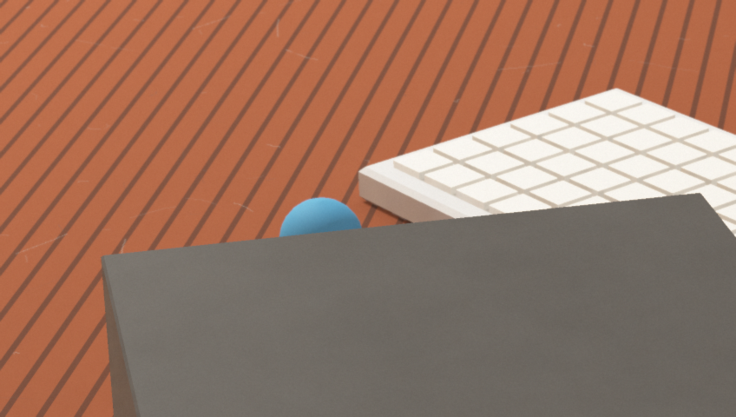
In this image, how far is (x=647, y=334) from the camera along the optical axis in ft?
2.221

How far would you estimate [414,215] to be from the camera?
95.7 cm

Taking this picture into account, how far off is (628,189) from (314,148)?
0.150 metres

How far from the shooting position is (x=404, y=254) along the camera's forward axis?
2.389 feet

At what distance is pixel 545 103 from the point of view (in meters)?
1.073

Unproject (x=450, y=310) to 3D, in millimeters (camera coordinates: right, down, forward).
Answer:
(22, 27, 694)

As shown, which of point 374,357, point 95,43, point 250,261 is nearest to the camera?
point 374,357

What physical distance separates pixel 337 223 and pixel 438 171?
7.4cm

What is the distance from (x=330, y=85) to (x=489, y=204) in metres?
0.181

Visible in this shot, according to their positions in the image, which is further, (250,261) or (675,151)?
(675,151)

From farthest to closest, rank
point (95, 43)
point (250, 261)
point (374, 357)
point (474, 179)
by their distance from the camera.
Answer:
point (95, 43), point (474, 179), point (250, 261), point (374, 357)

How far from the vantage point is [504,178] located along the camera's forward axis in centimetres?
95.6

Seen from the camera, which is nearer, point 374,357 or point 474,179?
point 374,357

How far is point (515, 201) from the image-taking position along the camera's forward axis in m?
0.936

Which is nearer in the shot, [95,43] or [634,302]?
[634,302]

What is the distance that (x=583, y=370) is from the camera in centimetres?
65.9

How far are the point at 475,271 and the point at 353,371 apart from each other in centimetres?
6.8

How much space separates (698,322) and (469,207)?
0.265 m

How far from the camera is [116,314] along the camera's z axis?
699 mm

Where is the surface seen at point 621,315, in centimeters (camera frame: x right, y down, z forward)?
(6.7, 2.8, 68.7)

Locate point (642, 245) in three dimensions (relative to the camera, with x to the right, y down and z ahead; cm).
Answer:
(7.7, 1.0, 72.9)

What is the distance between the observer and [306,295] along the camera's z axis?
0.705 m
